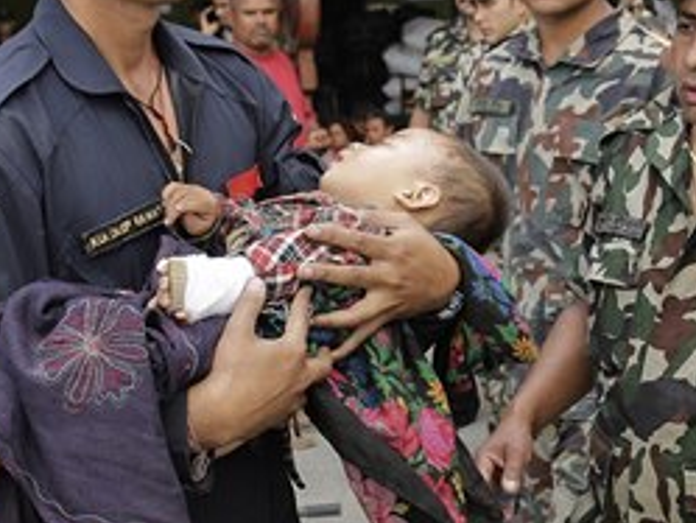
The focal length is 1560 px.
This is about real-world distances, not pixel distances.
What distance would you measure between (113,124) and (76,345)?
430 mm

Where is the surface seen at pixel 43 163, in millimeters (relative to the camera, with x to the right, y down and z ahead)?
(-432, -139, 2200)

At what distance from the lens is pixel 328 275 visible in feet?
7.33

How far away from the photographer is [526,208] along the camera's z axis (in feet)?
16.2

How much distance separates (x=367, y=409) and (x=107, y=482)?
438 mm

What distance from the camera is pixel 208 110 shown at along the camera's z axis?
8.24 feet

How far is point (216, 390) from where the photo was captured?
84.1 inches

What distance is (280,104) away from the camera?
2.71m

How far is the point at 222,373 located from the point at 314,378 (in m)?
0.15

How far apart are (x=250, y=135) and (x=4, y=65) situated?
1.53 feet

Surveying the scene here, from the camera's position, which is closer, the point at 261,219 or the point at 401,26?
the point at 261,219

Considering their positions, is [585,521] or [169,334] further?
[585,521]

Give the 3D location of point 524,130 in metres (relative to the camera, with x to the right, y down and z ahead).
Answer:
(0.60, -0.44, 5.28)

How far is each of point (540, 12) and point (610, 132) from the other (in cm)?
168

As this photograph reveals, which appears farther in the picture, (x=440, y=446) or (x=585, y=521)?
(x=585, y=521)

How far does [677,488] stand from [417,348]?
30.2 inches

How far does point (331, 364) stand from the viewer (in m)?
2.27

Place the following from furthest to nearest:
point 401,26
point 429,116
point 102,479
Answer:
point 401,26, point 429,116, point 102,479

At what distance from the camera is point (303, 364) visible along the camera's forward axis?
220 cm

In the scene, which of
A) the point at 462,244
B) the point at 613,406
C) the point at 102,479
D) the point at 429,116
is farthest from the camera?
the point at 429,116

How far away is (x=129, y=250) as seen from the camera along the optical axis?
90.9 inches

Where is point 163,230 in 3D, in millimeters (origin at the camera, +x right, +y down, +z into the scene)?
(-277, -46, 2340)

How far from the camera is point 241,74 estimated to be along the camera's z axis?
2.66 m
